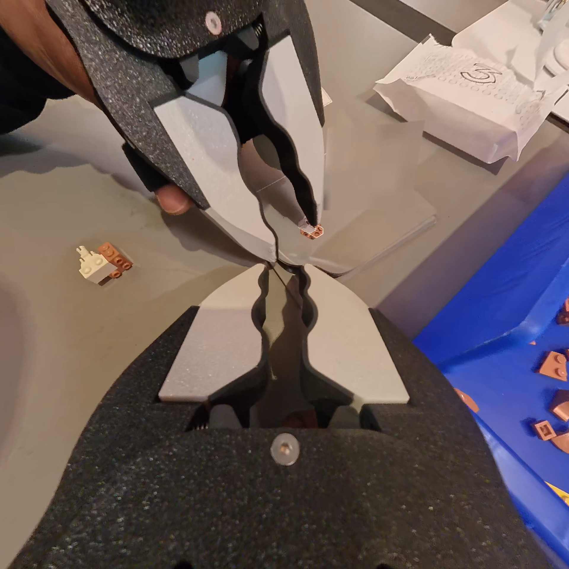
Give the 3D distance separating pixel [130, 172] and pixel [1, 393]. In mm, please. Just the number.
168
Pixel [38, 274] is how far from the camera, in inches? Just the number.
6.4
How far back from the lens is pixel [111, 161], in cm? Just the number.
19.7
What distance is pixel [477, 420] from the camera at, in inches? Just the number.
3.7
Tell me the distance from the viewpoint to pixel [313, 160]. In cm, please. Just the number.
13.5
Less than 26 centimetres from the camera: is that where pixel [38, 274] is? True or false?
true
